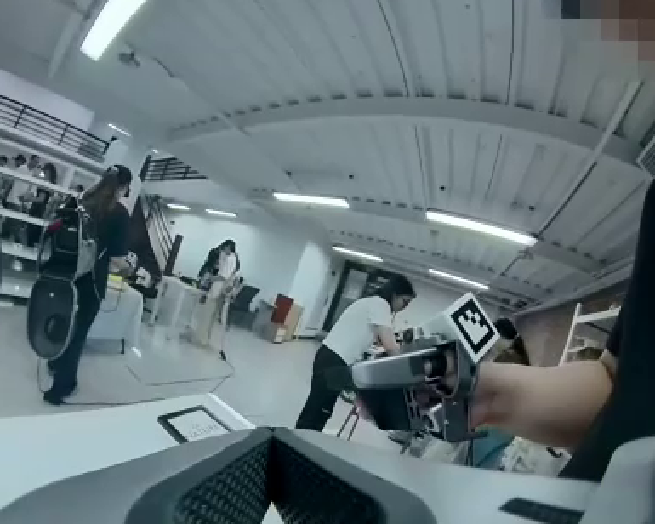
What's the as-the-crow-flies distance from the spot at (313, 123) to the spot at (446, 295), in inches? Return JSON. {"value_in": 163.2}
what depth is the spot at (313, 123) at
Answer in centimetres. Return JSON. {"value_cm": 236.9}
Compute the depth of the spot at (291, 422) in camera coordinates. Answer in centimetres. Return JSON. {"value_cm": 219.2}
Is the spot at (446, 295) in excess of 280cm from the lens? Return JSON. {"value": true}
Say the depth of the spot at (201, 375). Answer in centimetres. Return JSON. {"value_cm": 232.4}
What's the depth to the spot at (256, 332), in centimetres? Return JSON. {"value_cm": 490.3}
